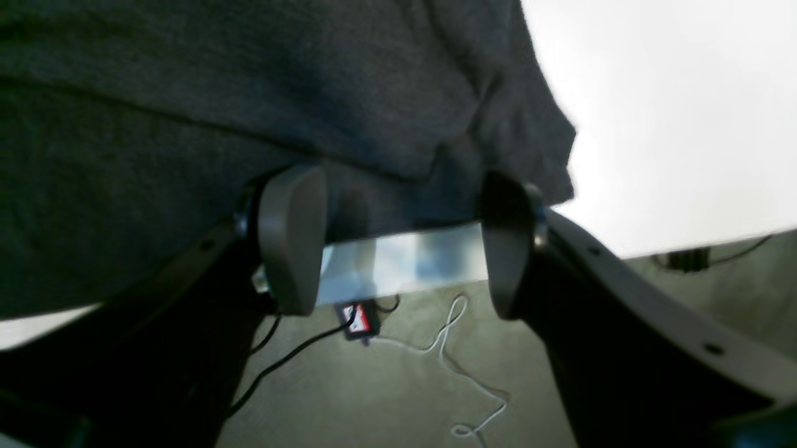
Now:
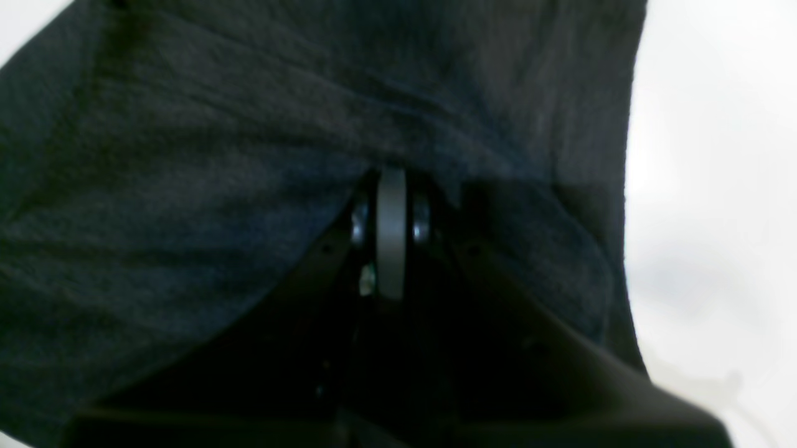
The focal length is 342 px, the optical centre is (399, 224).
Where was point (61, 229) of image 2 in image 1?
out of view
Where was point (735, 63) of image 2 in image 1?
out of view
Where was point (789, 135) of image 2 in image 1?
out of view
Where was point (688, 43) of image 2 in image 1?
out of view
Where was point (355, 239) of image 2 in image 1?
on the gripper
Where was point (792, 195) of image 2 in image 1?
out of view
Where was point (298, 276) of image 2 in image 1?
on the gripper
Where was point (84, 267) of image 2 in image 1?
out of view
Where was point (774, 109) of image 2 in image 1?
out of view
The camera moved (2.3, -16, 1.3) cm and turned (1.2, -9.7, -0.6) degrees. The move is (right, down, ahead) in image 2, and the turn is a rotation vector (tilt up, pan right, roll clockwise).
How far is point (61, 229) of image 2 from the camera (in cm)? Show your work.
In image 1: out of view, so can't triangulate
Estimated depth ≈ 12.8 cm
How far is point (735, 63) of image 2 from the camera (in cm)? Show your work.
In image 1: out of view, so can't triangulate
Estimated depth ≈ 8.7 cm
